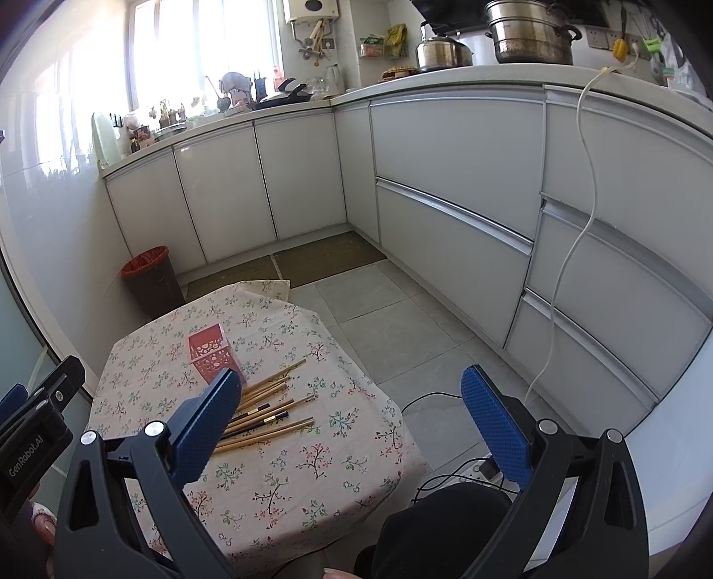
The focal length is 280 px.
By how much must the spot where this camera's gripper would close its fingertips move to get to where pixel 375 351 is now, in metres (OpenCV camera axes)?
(0.073, 0.137, 0.700)

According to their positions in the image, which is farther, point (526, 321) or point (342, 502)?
point (526, 321)

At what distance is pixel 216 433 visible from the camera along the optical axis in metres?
0.080

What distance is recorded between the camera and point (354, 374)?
478 millimetres

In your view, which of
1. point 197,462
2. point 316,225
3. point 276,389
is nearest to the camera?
point 197,462

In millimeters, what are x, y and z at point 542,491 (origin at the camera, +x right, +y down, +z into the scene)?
(44, 46, 39)

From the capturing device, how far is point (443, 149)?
619 millimetres

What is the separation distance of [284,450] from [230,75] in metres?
1.689

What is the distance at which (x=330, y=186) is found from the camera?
1342 millimetres

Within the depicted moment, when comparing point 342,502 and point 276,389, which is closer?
point 342,502

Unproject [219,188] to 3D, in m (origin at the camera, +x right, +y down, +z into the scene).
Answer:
(-0.621, -0.498, 1.118)

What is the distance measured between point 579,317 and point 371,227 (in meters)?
0.968

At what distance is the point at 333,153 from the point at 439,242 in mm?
794

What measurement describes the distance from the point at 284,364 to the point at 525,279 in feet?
1.763

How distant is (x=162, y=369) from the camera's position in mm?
491

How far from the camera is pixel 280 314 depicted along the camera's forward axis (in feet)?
2.009

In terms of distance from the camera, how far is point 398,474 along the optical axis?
0.306 meters

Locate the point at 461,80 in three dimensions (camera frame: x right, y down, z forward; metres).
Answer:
(0.242, -0.468, 0.429)

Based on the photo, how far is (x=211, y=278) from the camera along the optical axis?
1314 millimetres

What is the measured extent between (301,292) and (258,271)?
331mm

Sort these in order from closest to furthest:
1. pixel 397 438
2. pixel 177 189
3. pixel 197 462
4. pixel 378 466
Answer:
pixel 197 462, pixel 378 466, pixel 397 438, pixel 177 189

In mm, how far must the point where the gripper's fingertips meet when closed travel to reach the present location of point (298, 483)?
292

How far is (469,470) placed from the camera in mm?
477

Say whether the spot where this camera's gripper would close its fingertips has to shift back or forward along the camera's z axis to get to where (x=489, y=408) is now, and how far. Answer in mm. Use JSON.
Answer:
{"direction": "back", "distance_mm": 46}

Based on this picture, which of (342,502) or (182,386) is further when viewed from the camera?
(182,386)

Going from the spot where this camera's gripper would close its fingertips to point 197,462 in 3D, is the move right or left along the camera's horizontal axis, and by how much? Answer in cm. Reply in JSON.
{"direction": "left", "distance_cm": 5.0}

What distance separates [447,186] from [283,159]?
2.775 feet
